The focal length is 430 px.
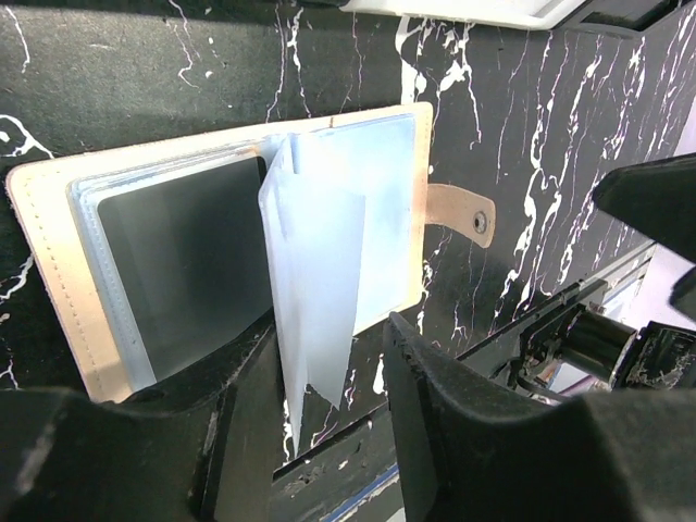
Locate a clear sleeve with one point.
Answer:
(321,283)

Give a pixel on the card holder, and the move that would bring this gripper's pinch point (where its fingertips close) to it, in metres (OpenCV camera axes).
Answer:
[54, 272], offset (-0.073, -0.017, -0.039)

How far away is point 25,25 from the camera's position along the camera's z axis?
97mm

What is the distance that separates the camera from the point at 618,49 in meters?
0.317

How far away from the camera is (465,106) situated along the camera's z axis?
0.217 metres

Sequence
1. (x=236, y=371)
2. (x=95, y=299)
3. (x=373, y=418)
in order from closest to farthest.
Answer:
(x=236, y=371) → (x=95, y=299) → (x=373, y=418)

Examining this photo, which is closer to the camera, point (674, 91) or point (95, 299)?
point (95, 299)

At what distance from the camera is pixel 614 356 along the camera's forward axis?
406mm

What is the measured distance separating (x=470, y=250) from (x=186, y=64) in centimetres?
20.3

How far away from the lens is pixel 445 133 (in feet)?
0.702

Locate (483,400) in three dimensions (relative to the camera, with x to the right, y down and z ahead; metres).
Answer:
(0.024, 0.023, 0.072)

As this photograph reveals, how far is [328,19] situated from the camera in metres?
0.148

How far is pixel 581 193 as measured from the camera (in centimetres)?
36.8

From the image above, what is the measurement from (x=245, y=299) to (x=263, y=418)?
0.183 ft

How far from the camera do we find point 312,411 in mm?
221

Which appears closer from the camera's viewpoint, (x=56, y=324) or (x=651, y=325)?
(x=56, y=324)

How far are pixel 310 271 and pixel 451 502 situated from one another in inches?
3.09

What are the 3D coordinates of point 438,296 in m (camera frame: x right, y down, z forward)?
(0.061, 0.020, 0.266)

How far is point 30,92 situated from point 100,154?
20 mm
